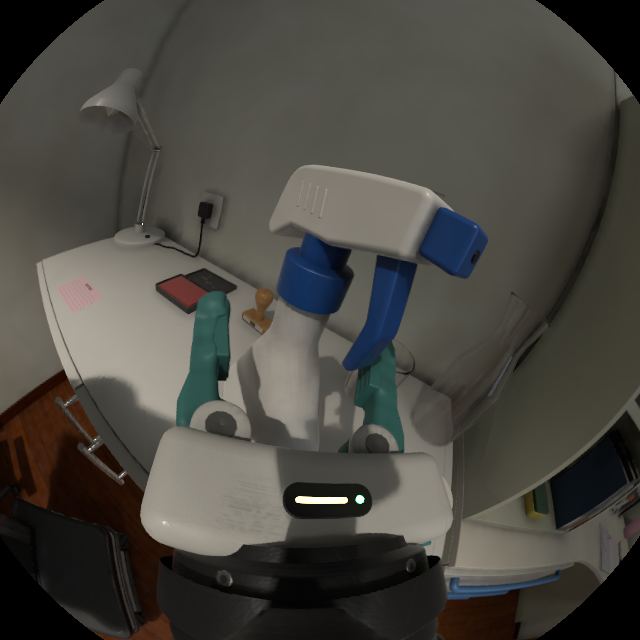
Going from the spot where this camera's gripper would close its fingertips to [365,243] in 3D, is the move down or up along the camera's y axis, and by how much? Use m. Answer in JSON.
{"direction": "up", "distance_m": 0.029}

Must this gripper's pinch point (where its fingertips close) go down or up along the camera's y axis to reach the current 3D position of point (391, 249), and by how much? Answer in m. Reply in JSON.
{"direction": "up", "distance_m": 0.025}

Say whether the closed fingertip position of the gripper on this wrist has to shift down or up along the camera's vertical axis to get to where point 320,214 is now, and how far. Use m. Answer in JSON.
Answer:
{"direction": "up", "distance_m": 0.045}

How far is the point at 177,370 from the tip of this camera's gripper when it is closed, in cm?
24.4

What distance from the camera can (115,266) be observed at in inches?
15.20

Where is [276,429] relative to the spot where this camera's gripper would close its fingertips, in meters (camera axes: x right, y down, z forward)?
(-0.014, 0.059, 0.002)

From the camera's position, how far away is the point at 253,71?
302 millimetres

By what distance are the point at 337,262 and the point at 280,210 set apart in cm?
4.2

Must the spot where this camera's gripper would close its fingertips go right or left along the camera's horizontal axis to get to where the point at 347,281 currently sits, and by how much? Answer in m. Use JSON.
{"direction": "right", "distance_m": 0.023}

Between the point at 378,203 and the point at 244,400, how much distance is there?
0.445 feet

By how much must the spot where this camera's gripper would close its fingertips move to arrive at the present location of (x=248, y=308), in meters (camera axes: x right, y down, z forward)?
(-0.130, -0.028, 0.321)

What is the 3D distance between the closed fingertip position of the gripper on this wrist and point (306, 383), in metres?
0.030

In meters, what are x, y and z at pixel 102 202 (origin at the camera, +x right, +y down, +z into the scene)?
(-0.939, -0.507, 0.595)

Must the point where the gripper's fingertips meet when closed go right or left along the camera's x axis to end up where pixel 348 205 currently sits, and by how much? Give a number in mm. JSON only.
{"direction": "right", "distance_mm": 21}

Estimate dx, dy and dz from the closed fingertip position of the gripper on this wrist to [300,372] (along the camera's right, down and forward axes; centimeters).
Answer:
(0.1, 2.3, -0.3)

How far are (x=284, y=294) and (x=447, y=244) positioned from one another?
6.9 centimetres

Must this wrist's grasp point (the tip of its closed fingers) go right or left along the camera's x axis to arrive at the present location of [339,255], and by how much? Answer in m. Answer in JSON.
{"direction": "right", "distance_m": 0.019}

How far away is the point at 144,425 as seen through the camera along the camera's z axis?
19.1cm

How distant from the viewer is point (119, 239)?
0.452 metres

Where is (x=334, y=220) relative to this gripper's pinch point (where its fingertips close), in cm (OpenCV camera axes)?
(1.6, -4.0, -4.5)
